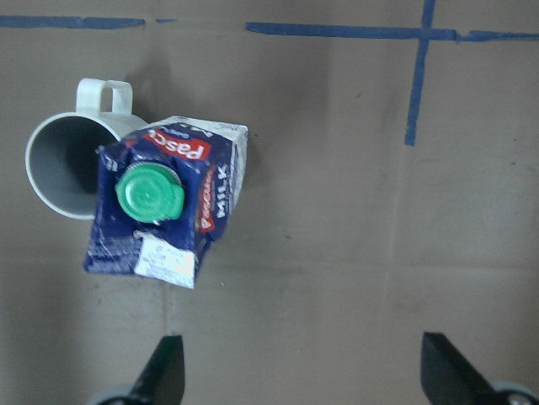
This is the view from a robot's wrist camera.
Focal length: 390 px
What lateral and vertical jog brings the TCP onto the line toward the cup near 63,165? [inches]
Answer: left 7.5 / up 2.9
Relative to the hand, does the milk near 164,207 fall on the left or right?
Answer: left
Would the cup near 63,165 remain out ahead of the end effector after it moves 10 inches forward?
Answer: no
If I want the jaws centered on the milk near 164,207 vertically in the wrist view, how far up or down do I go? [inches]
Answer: up 2.0
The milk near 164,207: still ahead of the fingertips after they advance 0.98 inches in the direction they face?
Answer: yes
